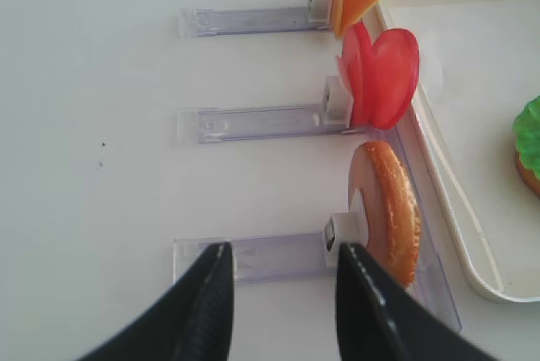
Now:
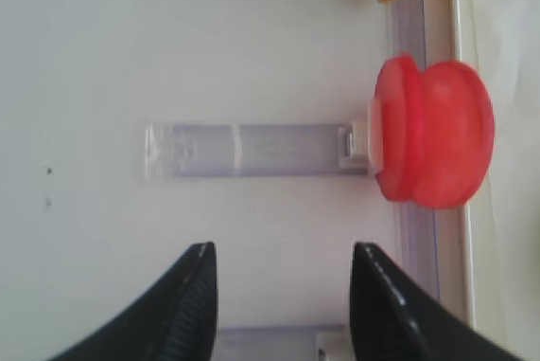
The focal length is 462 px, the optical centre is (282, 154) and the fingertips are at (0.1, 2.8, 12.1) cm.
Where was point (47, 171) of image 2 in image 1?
[101, 145]
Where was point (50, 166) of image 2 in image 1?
[104, 142]
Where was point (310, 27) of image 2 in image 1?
[292, 57]
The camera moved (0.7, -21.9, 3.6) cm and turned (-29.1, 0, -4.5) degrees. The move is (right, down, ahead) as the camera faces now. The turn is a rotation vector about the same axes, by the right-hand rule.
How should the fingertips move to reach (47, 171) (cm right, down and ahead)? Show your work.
Match in image 1: (101, 145)
Lens distortion: small
Corrected for the turn = (101, 145) rotated by (29.1, 0, 4.5) degrees = (83, -133)
Shift in y = -133 − 171 = -304 px
Pixels from centre = -133 − 154 = -287 px
Depth = (focal length × move down − pixels from centre × move ahead) ÷ shift = (462 × (-21.9) − (-287) × 3.6) ÷ (-304) = (-10117.8 − (-1033.2)) ÷ (-304) = -9084.6 ÷ (-304) = 29.9 cm
Right of the camera ≈ -15.1 cm
Down from the camera ≈ 1.1 cm
Offset = (right, down, depth) − fingertips = (-15.1, 1.1, 29.9) − (0.1, 2.8, 12.1) = (-15.2, -1.7, 17.8) cm
Would closing now pinch that exact spot? no
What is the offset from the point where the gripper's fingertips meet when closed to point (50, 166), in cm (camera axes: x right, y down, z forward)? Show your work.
Match in image 1: (104, 142)
Lens distortion: small
Corrected for the turn = (104, 142) rotated by (29.1, 0, 4.5) degrees = (86, -137)
Shift in y = -137 − 166 = -303 px
Pixels from centre = -137 − 154 = -291 px
Depth = (focal length × move down − pixels from centre × move ahead) ÷ shift = (462 × (-21.9) − (-291) × 3.6) ÷ (-303) = (-10117.8 − (-1047.6)) ÷ (-303) = -9070.2 ÷ (-303) = 29.9 cm
Right of the camera ≈ -14.8 cm
Down from the camera ≈ 0.7 cm
Offset = (right, down, depth) − fingertips = (-14.8, 0.7, 29.9) − (0.1, 2.8, 12.1) = (-14.9, -2.1, 17.8) cm
Would closing now pinch that exact spot? no
